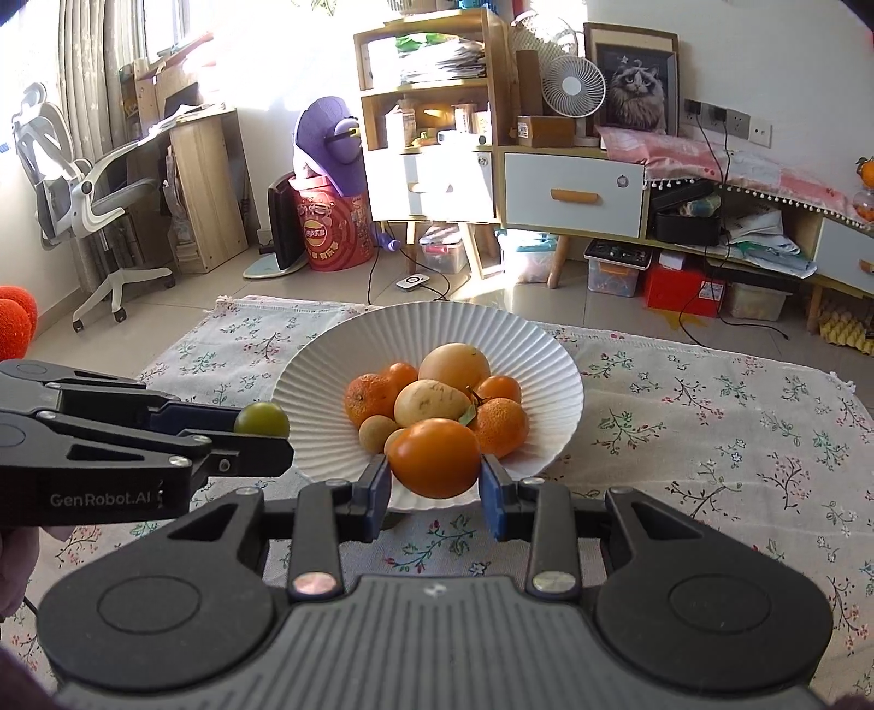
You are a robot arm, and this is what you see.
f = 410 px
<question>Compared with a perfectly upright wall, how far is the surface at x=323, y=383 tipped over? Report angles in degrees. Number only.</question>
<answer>63</answer>
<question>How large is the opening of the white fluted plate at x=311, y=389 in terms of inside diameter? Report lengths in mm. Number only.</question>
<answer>197</answer>
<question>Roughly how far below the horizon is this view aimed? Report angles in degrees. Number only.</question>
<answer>34</answer>
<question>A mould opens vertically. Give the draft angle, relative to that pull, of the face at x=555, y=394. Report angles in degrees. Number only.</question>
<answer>62</answer>
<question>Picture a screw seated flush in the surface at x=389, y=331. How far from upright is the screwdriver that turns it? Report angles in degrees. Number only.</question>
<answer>29</answer>
